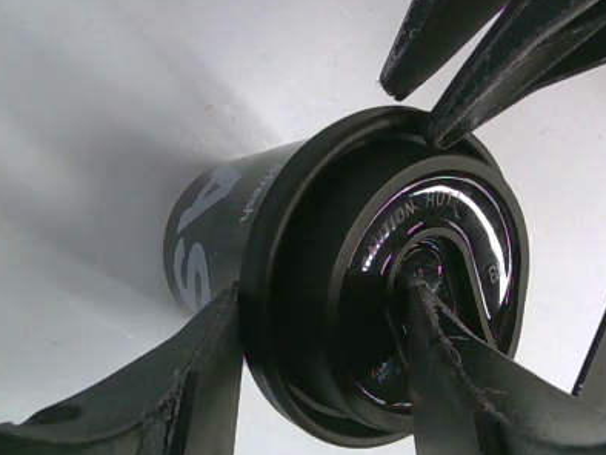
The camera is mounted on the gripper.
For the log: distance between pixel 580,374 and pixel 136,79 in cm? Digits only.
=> 33.0
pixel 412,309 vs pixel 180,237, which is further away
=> pixel 180,237
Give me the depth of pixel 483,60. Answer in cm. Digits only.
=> 13.2
